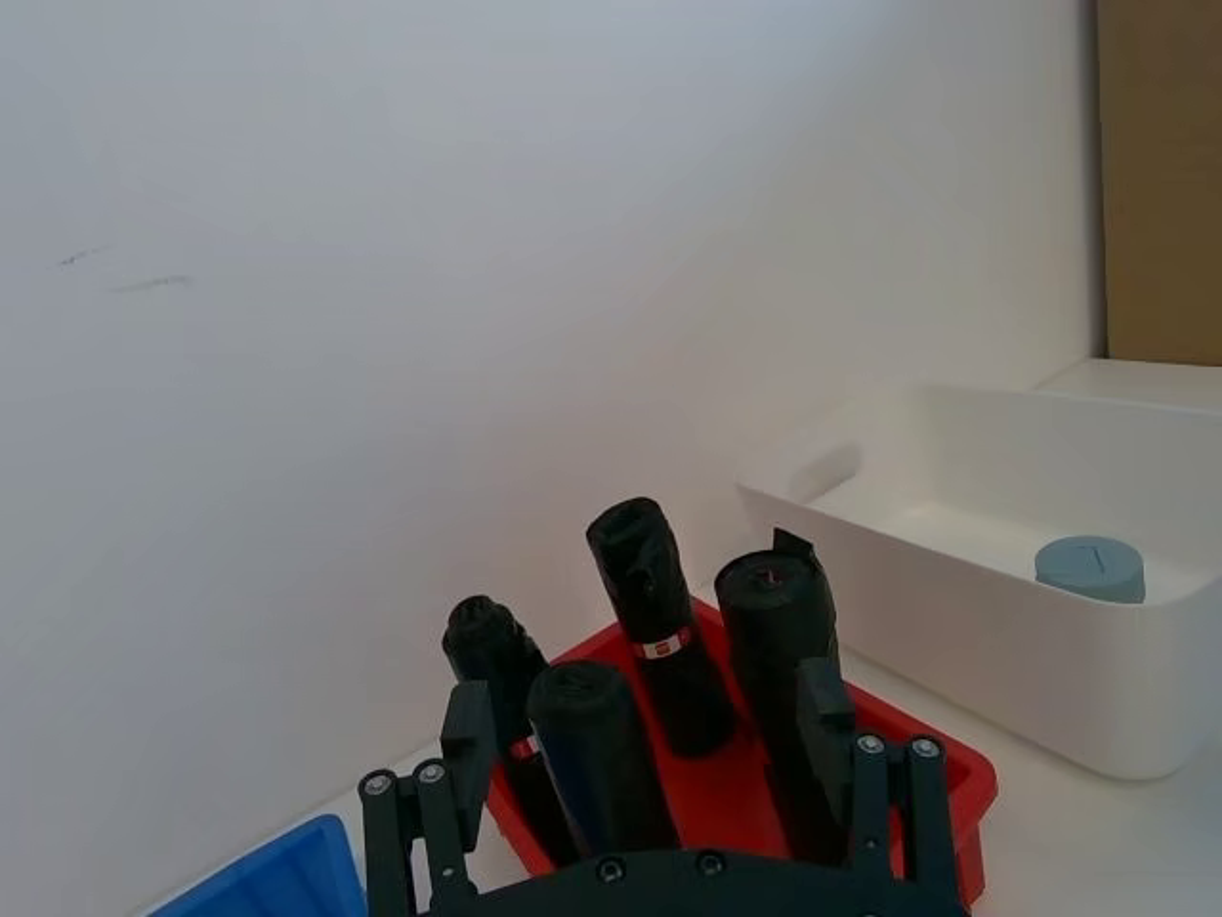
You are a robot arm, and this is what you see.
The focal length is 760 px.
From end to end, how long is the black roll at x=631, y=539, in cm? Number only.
15.5
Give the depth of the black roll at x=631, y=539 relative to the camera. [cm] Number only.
39.0
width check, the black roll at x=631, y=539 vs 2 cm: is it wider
Yes.
